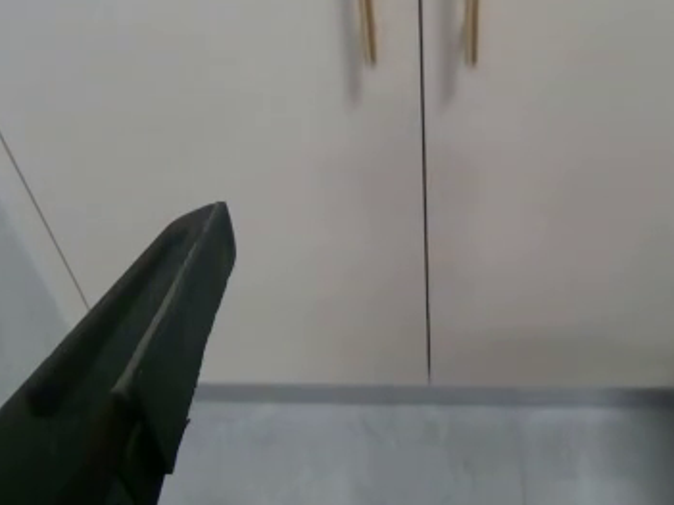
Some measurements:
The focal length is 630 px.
3D dist the spot at x=271, y=110 to the cupboard doors @ x=617, y=108:
29.7 cm
the spot at x=271, y=110 camera range:
55.8 cm
camera-to-cupboard doors @ x=617, y=108 distance:
51.0 cm
